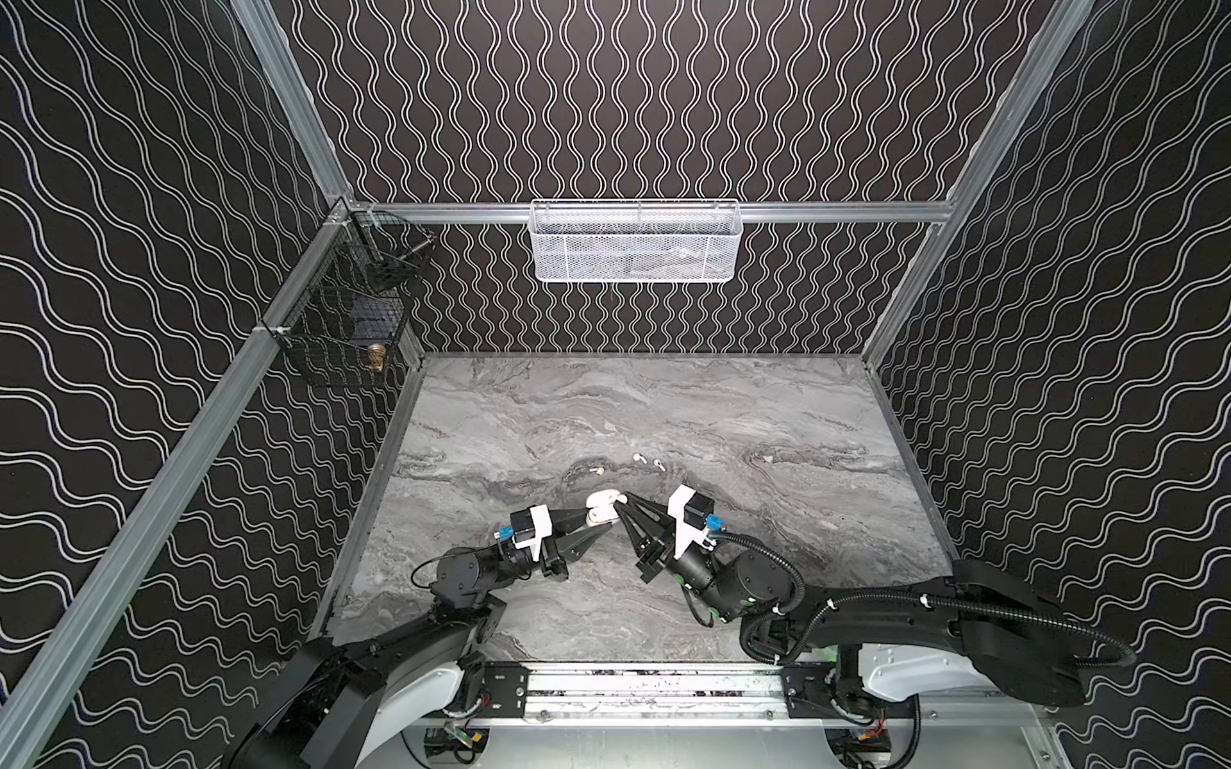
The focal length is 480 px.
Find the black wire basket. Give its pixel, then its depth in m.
(352, 307), 0.927 m
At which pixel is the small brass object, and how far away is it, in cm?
(376, 350), 83.6 cm
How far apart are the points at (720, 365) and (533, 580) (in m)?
0.684
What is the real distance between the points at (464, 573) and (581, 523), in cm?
17.5
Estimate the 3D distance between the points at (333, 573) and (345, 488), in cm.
16.3
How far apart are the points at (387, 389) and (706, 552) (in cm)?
88.9
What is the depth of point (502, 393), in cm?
115.3
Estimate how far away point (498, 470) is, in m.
1.014
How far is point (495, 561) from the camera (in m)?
0.633
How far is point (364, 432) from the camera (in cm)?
103.3
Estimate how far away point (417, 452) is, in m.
1.046
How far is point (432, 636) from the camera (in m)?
0.555
